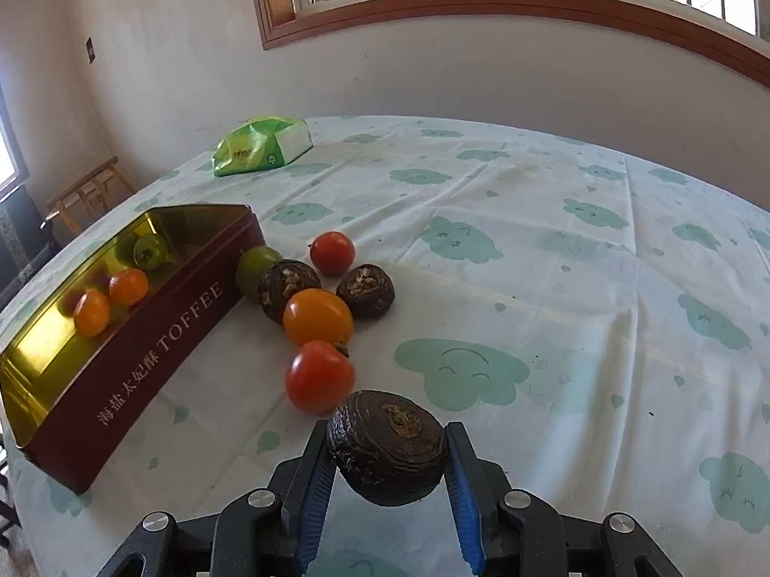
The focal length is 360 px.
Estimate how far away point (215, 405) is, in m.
0.183
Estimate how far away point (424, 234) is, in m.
0.272
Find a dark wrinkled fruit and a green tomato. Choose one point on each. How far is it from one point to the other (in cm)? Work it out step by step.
Dark wrinkled fruit: pixel (387, 446), depth ≈ 10.1 cm
Green tomato: pixel (257, 259), depth ≈ 22.1 cm
Difference across the image ≈ 11.9 cm
Depth difference = 22.1 - 10.1 = 12.0 cm
Straight-line distance = √(difference across the image² + depth difference²) = √(11.9² + 12.0²) = 16.9 cm
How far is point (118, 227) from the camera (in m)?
0.434
